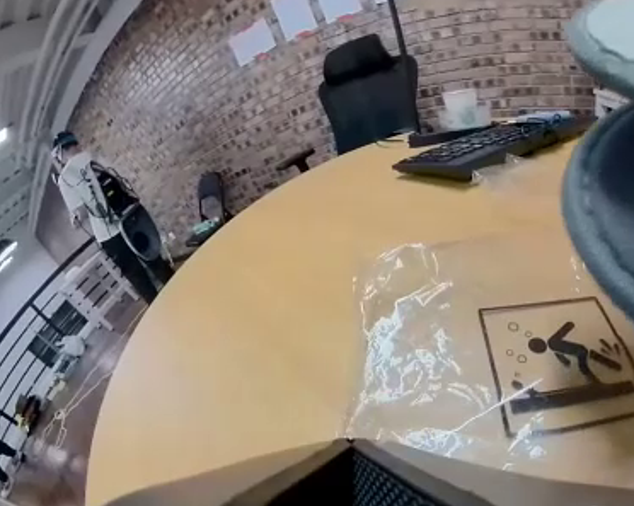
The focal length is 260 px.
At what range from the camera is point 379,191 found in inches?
13.91

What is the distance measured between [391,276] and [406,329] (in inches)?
2.19

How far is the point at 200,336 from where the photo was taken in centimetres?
23.9

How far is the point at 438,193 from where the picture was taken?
0.928 ft

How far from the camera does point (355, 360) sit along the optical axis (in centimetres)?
13.8

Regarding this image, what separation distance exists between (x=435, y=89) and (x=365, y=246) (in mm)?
1599

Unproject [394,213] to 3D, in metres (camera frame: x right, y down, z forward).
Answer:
(0.084, -0.045, 0.280)

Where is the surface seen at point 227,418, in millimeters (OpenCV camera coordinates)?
(-62, 104, 142)

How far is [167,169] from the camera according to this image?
2549 mm

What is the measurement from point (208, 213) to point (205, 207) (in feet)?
0.239

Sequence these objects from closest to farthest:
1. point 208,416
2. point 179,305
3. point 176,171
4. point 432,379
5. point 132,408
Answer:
point 432,379, point 208,416, point 132,408, point 179,305, point 176,171

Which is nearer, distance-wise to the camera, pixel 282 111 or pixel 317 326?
pixel 317 326

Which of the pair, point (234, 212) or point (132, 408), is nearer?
point (132, 408)

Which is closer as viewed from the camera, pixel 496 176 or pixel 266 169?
pixel 496 176

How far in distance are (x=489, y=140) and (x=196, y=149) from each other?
2.482 meters

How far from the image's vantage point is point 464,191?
26.3 centimetres

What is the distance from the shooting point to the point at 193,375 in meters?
0.193

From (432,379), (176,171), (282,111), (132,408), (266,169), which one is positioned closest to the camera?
(432,379)

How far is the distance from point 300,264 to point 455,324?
0.558 feet

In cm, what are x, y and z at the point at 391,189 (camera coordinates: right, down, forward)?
(9.7, -8.7, 34.2)

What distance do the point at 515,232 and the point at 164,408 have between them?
0.323 meters

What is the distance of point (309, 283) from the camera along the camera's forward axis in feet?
0.753

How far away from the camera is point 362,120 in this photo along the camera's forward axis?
1.284m
